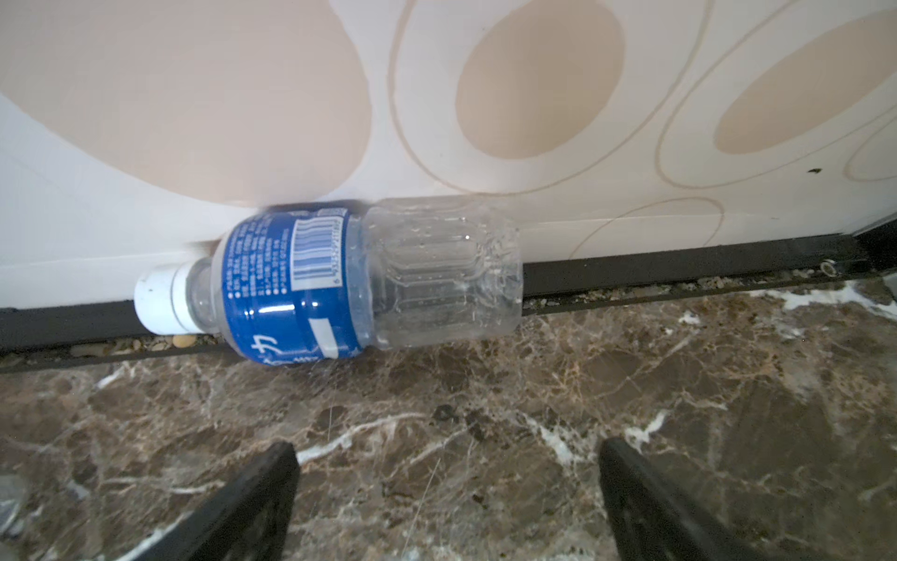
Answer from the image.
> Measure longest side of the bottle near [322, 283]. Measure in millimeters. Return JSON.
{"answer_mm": 161}
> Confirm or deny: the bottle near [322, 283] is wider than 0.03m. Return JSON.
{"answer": true}
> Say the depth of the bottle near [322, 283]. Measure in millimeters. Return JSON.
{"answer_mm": 120}
